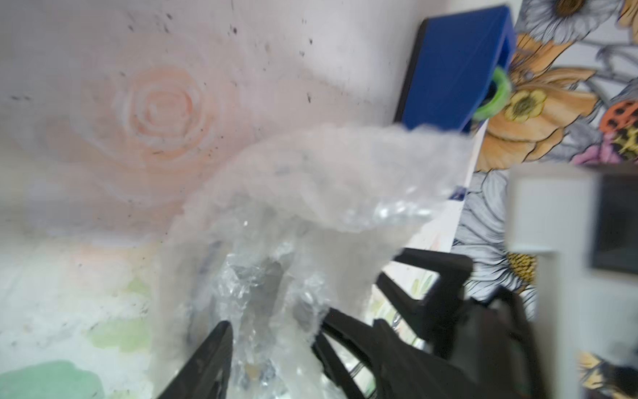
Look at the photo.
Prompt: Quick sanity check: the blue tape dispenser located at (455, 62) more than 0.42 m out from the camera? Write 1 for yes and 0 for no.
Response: 0

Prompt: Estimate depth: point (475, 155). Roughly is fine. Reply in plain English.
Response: 0.50 m or so.

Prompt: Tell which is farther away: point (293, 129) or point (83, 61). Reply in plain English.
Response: The more distant is point (293, 129).

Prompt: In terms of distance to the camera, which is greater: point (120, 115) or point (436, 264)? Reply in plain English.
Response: Point (436, 264) is the more distant one.

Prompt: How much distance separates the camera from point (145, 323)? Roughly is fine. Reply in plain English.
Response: 0.12 m from the camera.

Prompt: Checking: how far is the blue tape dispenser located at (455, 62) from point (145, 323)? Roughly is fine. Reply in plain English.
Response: approx 0.27 m

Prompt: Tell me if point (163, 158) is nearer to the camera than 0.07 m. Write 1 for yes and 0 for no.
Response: 0

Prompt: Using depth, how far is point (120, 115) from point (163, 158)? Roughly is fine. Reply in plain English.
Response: Around 0.02 m.

